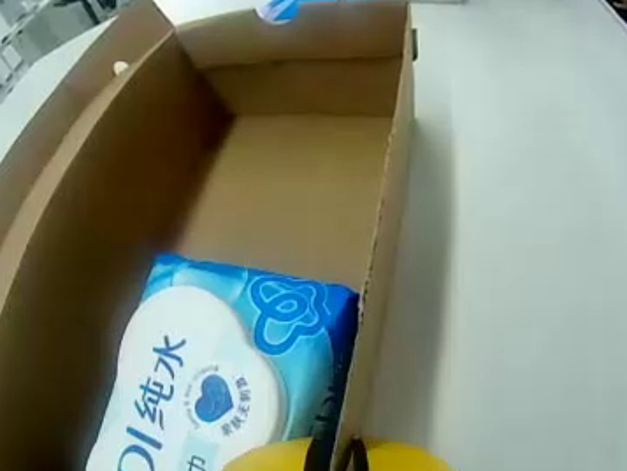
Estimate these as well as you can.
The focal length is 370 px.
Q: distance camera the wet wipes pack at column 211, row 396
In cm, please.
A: 11.4
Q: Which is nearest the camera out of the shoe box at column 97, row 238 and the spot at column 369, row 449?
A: spot at column 369, row 449
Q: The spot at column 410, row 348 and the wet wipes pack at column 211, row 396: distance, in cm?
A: 9.7
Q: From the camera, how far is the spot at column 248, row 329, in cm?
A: 13.3
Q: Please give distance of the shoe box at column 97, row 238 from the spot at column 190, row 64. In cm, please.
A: 13.4
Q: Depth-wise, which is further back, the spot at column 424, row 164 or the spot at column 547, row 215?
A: spot at column 424, row 164
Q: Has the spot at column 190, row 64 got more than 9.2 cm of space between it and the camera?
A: Yes
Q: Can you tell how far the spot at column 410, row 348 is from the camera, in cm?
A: 16.7
